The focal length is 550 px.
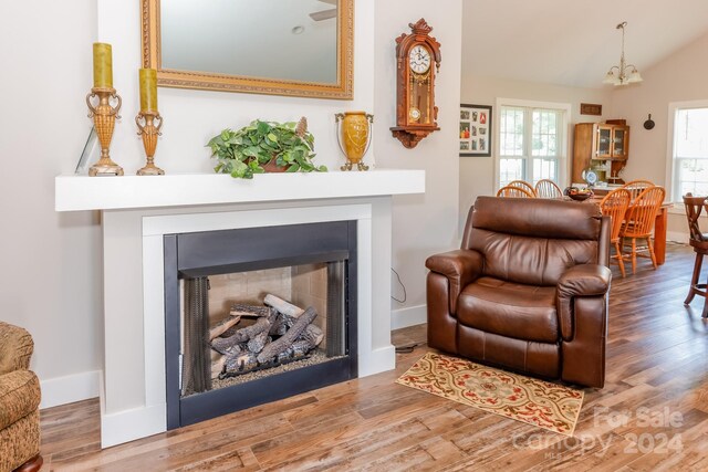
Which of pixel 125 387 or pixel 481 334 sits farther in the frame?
pixel 481 334

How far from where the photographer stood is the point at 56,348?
8.91 ft

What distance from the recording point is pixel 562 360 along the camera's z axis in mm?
2893

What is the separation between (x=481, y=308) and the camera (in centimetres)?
307

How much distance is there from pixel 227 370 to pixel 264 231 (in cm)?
73

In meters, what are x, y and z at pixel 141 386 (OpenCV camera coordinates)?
(-0.95, 0.67, 2.45)

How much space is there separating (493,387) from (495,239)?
105cm

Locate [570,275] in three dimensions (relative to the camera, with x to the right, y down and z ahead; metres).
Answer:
(1.12, 0.21, 2.85)

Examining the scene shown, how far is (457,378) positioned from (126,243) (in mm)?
1855

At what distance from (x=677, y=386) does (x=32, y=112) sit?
11.5 ft

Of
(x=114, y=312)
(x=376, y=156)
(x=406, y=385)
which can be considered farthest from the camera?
(x=376, y=156)

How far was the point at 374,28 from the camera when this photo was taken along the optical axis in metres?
3.44

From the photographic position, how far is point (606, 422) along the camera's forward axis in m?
2.53

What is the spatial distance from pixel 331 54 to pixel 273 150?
75cm

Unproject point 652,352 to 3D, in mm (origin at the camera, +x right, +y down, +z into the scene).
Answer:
(1869, 728, 3436)

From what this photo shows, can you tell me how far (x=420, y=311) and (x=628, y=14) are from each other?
15.7 feet

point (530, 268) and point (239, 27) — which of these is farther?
point (530, 268)

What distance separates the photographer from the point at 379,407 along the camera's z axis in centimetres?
271

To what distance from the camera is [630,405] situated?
271 centimetres

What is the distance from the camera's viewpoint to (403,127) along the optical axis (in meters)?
3.63

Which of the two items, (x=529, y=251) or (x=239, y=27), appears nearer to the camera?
(x=239, y=27)

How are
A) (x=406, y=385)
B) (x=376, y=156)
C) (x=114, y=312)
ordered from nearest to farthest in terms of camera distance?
(x=114, y=312)
(x=406, y=385)
(x=376, y=156)

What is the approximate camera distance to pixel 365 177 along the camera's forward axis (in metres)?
2.88
